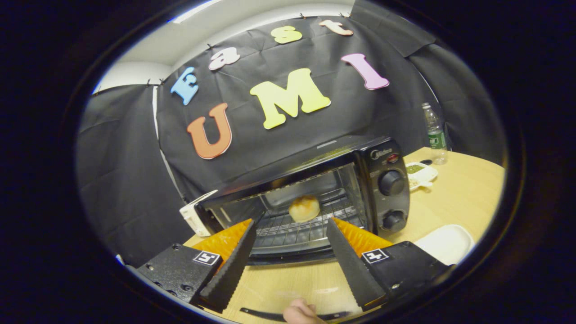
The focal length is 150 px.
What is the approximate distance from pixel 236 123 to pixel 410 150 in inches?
36.98

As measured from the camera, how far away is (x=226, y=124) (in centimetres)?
69.3

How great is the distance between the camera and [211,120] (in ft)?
2.301

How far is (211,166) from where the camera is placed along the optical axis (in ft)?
2.442

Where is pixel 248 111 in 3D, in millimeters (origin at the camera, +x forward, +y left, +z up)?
(672, 208, 304)

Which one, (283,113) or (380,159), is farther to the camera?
(283,113)

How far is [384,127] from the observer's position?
22.78 inches

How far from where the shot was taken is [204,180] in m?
0.763

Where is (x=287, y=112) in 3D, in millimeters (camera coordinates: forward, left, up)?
(655, 11, 282)

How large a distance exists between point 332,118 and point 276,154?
1.071ft

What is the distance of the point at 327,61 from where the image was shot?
58.2 cm

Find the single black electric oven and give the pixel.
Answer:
(315, 198)

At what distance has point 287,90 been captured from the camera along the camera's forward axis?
643 millimetres

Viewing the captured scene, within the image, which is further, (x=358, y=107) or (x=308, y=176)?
(x=358, y=107)

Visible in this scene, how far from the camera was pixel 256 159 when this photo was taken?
698mm

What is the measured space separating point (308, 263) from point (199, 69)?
4.229 feet

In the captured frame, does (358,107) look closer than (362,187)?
No

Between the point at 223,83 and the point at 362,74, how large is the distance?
2.565 ft
